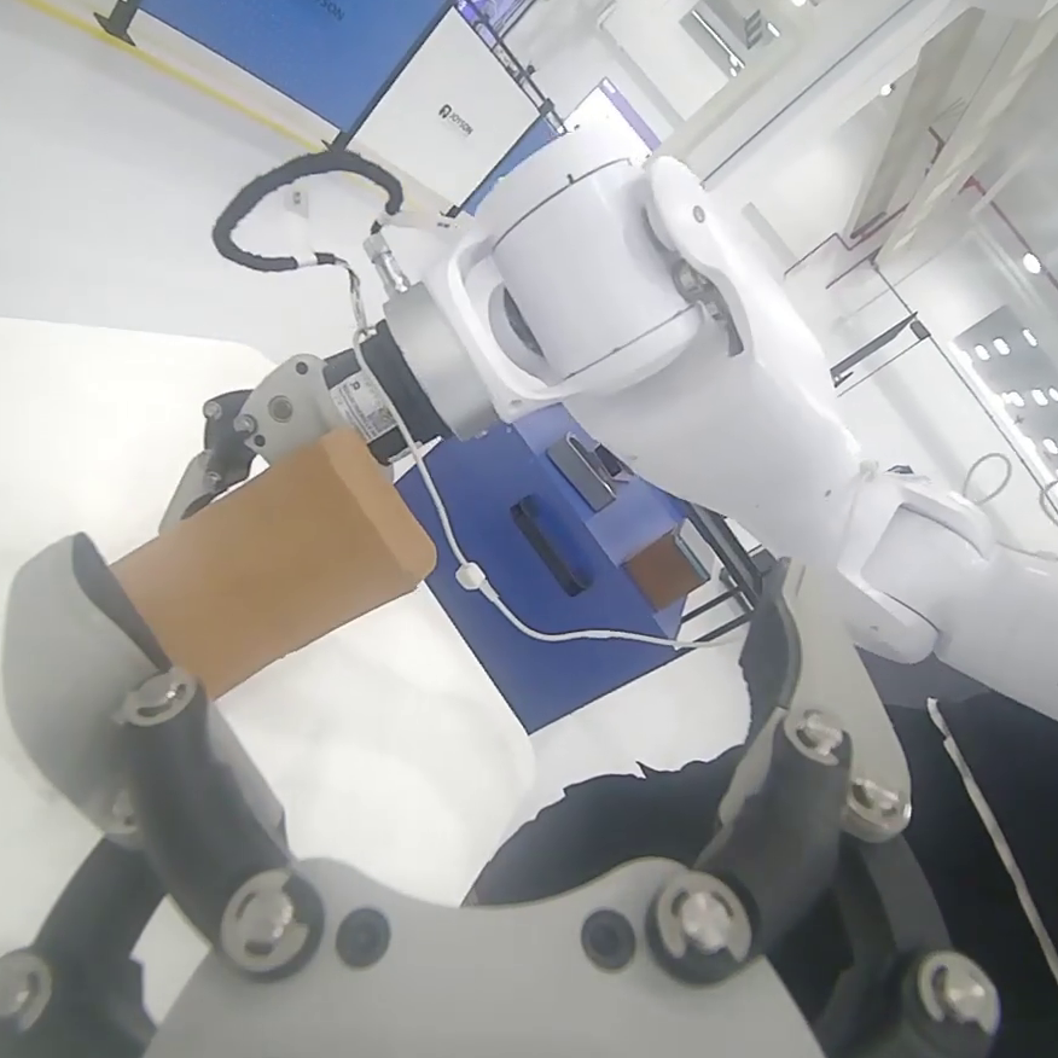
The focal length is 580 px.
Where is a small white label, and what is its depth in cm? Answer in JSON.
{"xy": [360, 403], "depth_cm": 26.2}
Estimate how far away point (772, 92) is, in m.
4.511
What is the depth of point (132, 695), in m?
0.076
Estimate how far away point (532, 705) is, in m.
0.756
